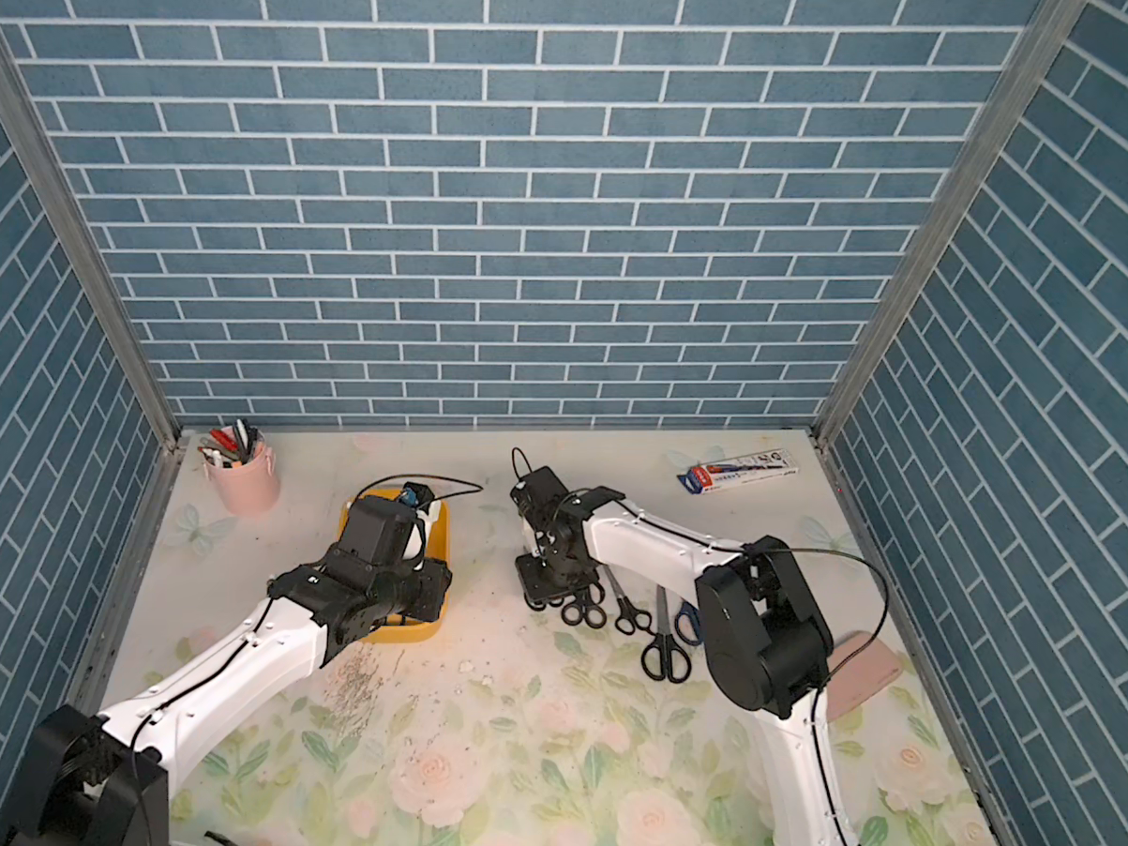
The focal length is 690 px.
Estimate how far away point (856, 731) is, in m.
0.90
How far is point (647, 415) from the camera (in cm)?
125.4
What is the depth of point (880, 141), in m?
0.89
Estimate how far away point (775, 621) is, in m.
0.61
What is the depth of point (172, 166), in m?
0.90
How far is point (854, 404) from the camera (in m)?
1.20
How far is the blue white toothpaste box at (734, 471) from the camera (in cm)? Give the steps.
True span ≈ 19.5 cm
Edges: (680, 482), (788, 460)
Span in pixels = √((788 - 680)² + (482 - 460)²) = 110 px
Depth = focal length × true span / span in pixels = 690 × 19.5 / 110 = 122.3 cm
